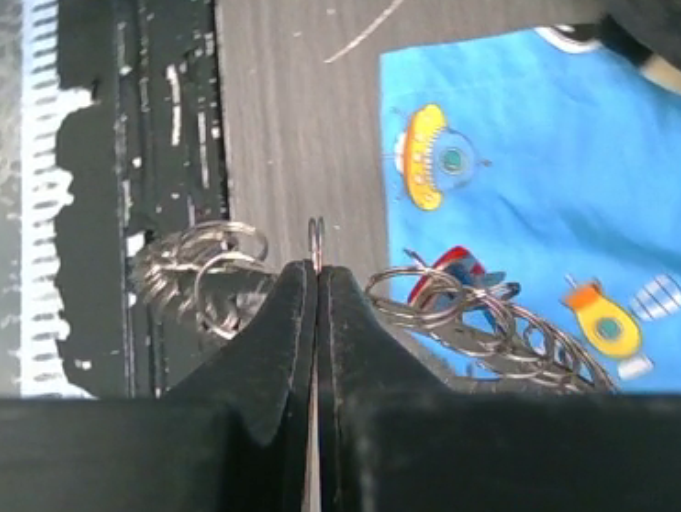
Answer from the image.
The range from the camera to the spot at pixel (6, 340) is 41.2 cm.
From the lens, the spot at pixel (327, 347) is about 10.1 cm away.
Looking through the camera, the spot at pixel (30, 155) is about 42.7 cm away.
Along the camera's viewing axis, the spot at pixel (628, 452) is 3.4 cm out.
